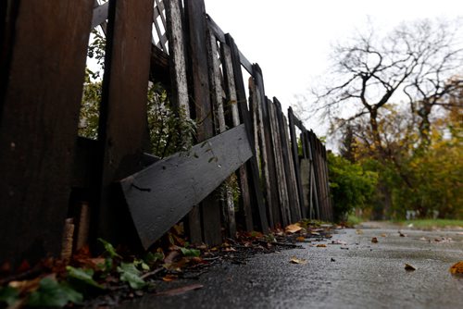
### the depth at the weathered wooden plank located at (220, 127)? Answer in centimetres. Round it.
The camera is 260 cm from the weathered wooden plank located at (220, 127).

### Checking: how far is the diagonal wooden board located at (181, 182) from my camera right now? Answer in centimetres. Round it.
Somewhere near 205 cm.

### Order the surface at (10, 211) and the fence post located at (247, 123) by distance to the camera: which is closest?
The surface at (10, 211).

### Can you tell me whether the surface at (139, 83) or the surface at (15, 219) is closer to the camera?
Should be the surface at (15, 219).

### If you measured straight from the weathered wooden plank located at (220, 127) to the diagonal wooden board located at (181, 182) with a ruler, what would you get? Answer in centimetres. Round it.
The distance is about 64 cm.

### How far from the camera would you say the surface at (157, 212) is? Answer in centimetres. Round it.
Somewhere near 187 cm.

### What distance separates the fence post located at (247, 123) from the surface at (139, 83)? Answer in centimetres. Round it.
Looks like 126 cm.

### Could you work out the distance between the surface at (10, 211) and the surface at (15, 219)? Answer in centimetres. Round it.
Straight line: 3 cm.

